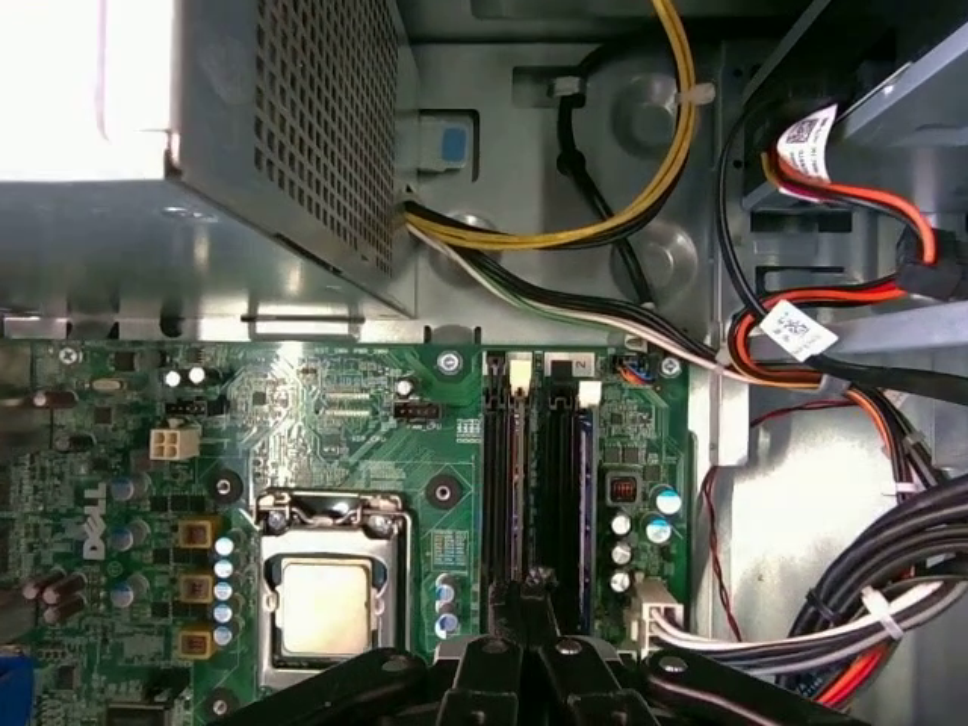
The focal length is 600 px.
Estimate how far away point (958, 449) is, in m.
0.190
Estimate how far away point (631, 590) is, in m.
0.184
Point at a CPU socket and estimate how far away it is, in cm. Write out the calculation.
Pixel: (335, 548)
Endpoints: (260, 590), (408, 587)
Span in pixels = sqrt((408 - 260)^2 + (590 - 587)^2) = 148 px
Real span ≈ 4.8 cm
Distance = focal length * real span / span in pixels = 600 * 4.8 / 148 = 19.5 cm
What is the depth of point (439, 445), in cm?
20.0
